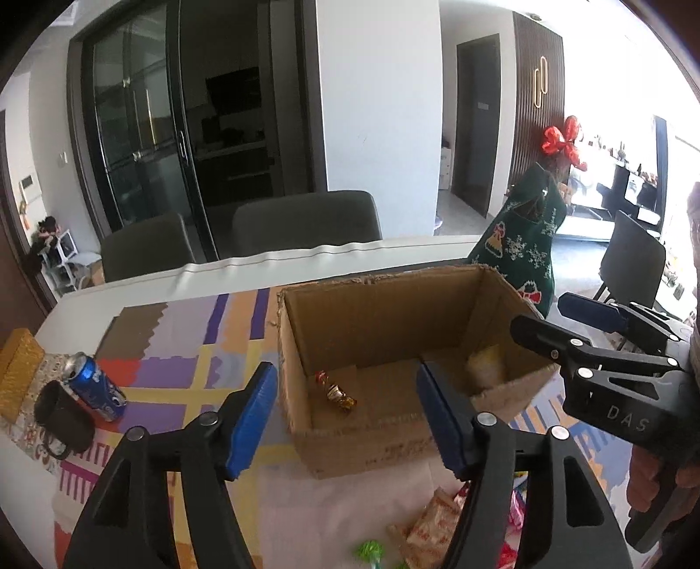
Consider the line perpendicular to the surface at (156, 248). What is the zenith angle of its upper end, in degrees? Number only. 65
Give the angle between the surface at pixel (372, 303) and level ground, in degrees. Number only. 89
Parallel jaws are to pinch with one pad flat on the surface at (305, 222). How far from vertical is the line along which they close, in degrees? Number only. 63
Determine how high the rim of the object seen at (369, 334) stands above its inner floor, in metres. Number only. 0.141
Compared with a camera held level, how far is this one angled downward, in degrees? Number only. 36
